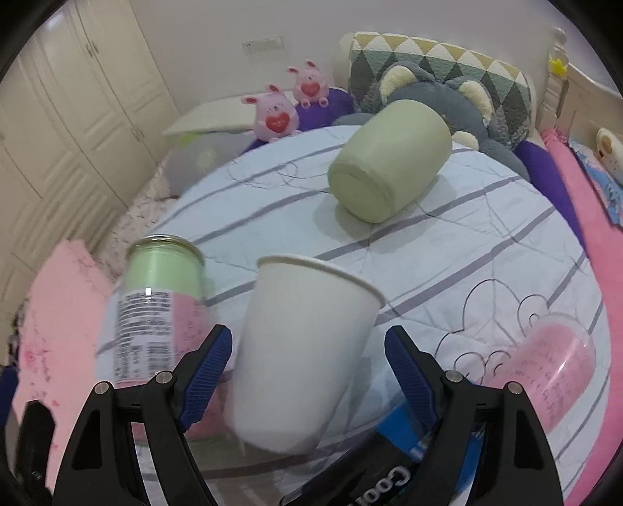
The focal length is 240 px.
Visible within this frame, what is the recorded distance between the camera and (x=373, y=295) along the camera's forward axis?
10.5 centimetres

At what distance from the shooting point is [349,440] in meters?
0.112

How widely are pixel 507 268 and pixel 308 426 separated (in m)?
0.183

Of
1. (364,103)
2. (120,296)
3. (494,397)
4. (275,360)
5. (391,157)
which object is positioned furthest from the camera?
(364,103)

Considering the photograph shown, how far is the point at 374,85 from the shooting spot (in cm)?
60.0

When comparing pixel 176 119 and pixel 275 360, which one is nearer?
pixel 275 360

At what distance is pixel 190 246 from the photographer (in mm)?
153

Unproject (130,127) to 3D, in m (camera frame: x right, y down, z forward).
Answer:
(-1.181, -0.925, 1.068)

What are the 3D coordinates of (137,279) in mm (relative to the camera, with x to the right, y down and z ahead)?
(-103, 8, 119)

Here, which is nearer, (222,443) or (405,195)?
(222,443)

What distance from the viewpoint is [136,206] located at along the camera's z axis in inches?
39.64

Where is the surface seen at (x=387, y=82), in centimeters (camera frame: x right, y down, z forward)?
(24.0, -55.7, 53.8)

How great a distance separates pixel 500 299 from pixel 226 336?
0.604 ft

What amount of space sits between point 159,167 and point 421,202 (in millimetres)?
1380

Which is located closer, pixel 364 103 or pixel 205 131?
pixel 364 103

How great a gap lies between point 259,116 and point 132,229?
2.857 ft

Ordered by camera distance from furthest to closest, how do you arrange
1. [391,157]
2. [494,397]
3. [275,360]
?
1. [391,157]
2. [275,360]
3. [494,397]

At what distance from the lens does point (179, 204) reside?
0.249m

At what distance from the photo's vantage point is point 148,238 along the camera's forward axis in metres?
0.137

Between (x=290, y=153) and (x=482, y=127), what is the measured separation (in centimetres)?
61.2

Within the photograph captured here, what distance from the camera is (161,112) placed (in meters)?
1.216

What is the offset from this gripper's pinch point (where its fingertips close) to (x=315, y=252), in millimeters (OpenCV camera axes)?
(5, -47, 52)

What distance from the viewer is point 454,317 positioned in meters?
0.137

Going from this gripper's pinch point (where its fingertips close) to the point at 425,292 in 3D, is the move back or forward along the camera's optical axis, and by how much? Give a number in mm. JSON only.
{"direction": "forward", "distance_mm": 21}

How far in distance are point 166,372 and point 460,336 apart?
0.163m

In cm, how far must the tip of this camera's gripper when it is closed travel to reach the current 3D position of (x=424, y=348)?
7.4

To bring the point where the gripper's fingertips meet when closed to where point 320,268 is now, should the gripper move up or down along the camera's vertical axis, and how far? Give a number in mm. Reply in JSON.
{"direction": "up", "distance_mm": 36}
